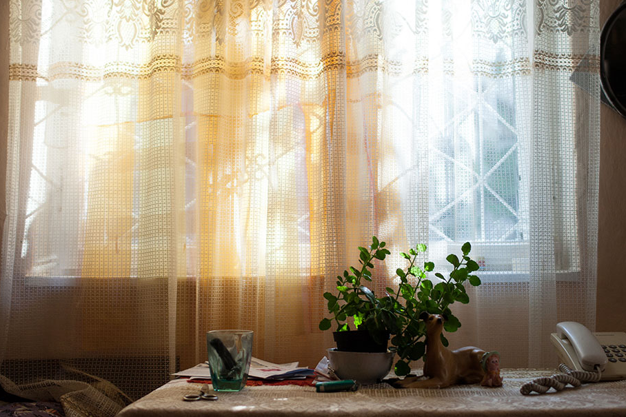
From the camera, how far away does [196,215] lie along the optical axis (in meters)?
2.10

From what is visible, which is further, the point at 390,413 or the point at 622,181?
the point at 622,181

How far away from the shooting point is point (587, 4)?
2.00 metres

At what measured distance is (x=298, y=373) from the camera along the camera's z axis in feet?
4.93

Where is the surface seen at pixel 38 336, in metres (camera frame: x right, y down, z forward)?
(-0.94, 0.44, 2.14)

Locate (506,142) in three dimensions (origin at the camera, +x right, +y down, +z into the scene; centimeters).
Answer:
(67, -23, 204)

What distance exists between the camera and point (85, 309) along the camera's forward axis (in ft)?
7.01

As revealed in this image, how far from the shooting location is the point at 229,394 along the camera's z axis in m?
1.30

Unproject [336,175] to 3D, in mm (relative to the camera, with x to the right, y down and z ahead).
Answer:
(78, -111, 2005)

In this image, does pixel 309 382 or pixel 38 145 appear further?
pixel 38 145

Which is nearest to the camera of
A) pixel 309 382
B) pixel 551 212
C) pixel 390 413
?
pixel 390 413

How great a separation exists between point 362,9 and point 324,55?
204mm

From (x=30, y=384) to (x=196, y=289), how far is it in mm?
633

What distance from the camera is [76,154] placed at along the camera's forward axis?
2.16m

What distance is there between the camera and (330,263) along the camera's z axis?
199cm

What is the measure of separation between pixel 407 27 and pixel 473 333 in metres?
1.07

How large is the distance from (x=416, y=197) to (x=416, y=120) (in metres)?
0.26

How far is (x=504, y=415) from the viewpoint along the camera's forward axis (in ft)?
3.53

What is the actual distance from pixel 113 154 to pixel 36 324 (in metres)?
0.64

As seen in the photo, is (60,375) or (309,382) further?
(60,375)

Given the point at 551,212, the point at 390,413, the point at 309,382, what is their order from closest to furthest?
the point at 390,413
the point at 309,382
the point at 551,212

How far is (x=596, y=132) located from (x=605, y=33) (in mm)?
390

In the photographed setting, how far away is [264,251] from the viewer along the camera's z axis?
208 cm
